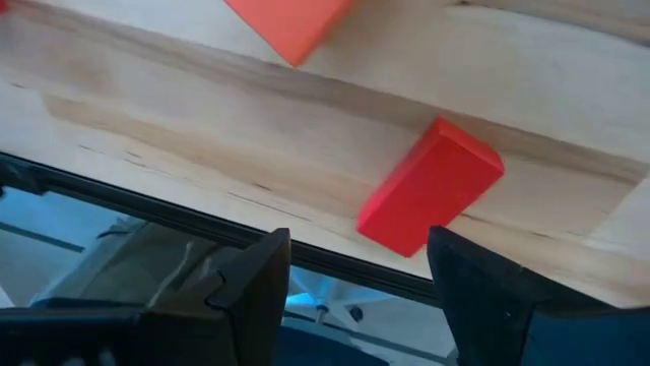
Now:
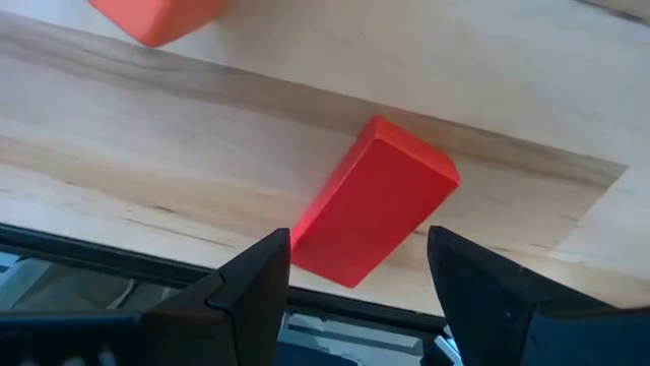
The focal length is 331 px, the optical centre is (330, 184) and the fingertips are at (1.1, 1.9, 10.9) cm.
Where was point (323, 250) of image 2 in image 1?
[389, 223]
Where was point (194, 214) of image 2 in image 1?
[284, 192]
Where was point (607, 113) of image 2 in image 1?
[636, 120]
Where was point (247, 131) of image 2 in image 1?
[337, 127]
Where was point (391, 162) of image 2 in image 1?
[450, 153]
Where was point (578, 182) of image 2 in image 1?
[610, 178]
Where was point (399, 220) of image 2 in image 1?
[452, 200]
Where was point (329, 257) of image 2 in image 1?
[392, 232]
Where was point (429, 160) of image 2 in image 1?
[480, 153]
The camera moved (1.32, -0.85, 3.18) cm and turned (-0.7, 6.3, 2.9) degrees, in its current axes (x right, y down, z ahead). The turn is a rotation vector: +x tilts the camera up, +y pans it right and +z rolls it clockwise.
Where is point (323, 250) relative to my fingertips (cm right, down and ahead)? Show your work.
Match in image 1: (389, 223)
Lens distortion: small
With the camera's turn undone = (389, 223) rotated by (0.7, -6.3, -2.9) degrees = (354, 216)
Disparity in y = 216 - 250 = -34 px
Pixels from centre = 216 - 184 = 32 px
Depth = (focal length * move down - pixels from centre * move ahead) / disparity = (331 * (-0.85) - 32 * 3.18) / (-34) = (-281.35 - 101.76) / (-34) = -383.11 / (-34) = 11.3 cm
Right of the camera = (x - centre x) * depth / focal length = (323 - 330) * 11.3 / 331 = -0.2 cm
Down from the camera = (y - centre y) * depth / focal length = (250 - 184) * 11.3 / 331 = 2.3 cm
From the fingertips = (right, down, depth) - fingertips = (-0.2, 2.3, 11.3) - (1.1, 1.9, 10.9) = (-1.3, 0.4, 0.4) cm
Between the fingers? yes
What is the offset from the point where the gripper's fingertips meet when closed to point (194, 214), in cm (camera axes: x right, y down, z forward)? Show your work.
Match in image 1: (284, 192)
Lens distortion: small
With the camera's turn undone = (284, 192) rotated by (0.7, -6.3, -2.9) degrees = (247, 191)
Disparity in x = 247 - 194 = 53 px
Pixels from centre = 247 - 330 = -83 px
Depth = (focal length * move right - pixels from centre * move ahead) / disparity = (331 * 1.32 - (-83) * 3.18) / 53 = (436.92 - (-263.94)) / 53 = 700.86 / 53 = 13.2 cm
Right of the camera = (x - centre x) * depth / focal length = (194 - 330) * 13.2 / 331 = -5.4 cm
Down from the camera = (y - centre y) * depth / focal length = (214 - 184) * 13.2 / 331 = 1.2 cm
From the fingertips = (right, down, depth) - fingertips = (-5.4, 1.2, 13.2) - (1.1, 1.9, 10.9) = (-6.5, -0.7, 2.3) cm
Between the fingers? no
